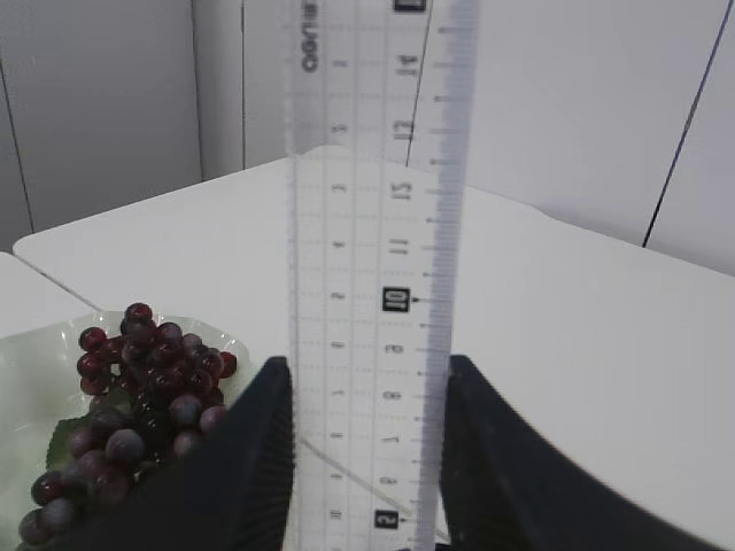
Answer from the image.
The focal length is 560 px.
Camera-to-point (82,189) range, in mm? Number only.
1084
Please compute the straight-line distance between point (82,189) and point (430,126). Report lengths in mm. Number only.
1141
Point (374,280) and point (25,202): which of them is farther from the lens?
point (25,202)
Looking at this photo, what's the depth of point (131,141), in mm? Number only.
1153
Which is further off, point (111,167) or point (354,88)?
point (111,167)
Estimate depth: point (430,126). Report lengths in mm. Number only.
95
